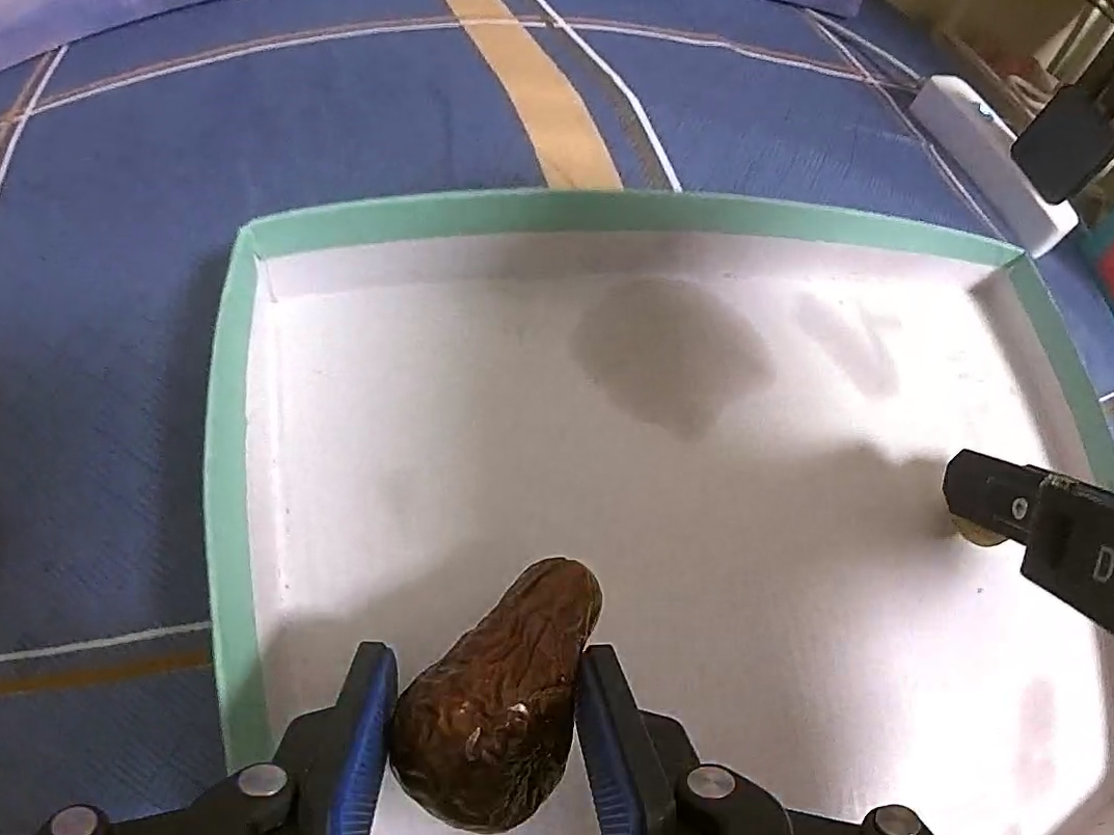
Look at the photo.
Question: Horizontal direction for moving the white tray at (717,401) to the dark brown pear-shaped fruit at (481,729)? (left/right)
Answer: Left.

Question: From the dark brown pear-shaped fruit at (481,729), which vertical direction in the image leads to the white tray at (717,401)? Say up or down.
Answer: Up.

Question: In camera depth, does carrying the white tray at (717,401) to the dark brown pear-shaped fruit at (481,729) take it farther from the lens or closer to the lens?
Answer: Closer.

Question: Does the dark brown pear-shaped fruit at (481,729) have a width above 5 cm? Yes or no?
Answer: No.

